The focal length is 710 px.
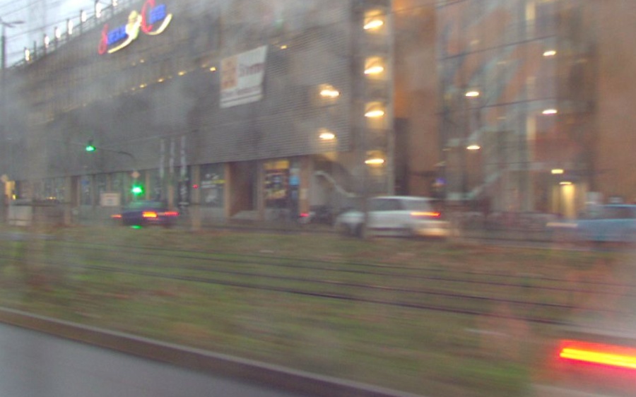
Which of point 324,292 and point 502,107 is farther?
point 502,107

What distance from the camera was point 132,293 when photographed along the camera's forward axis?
1055cm

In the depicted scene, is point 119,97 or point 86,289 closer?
point 86,289

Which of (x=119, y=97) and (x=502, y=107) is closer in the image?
(x=502, y=107)

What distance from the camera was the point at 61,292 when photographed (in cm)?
965

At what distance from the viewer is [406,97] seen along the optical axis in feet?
164

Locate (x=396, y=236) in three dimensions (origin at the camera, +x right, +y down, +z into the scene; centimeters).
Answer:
(254, 123, 2356)

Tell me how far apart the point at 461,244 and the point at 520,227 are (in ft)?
55.4

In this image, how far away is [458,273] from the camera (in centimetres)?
1514

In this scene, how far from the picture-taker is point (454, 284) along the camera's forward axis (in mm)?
13331

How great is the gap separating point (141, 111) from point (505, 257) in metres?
59.6

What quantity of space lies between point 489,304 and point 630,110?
30488 mm

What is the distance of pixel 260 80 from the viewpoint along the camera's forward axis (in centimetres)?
5381

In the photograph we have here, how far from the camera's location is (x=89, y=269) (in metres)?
15.5

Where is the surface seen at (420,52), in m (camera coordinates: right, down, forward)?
(6.94, -9.78, 49.03)

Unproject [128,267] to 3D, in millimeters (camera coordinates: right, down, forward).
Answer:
(-4419, 1563, 16213)

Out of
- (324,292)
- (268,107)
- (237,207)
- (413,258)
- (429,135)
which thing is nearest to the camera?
(324,292)

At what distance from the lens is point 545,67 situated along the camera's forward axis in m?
37.4

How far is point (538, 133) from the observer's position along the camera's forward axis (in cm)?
4156

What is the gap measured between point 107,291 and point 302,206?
40.2 m

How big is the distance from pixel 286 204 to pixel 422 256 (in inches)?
1344

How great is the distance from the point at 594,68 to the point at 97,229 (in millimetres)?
27486

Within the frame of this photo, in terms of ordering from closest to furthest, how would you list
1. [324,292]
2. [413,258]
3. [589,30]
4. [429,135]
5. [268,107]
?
[324,292], [413,258], [589,30], [429,135], [268,107]
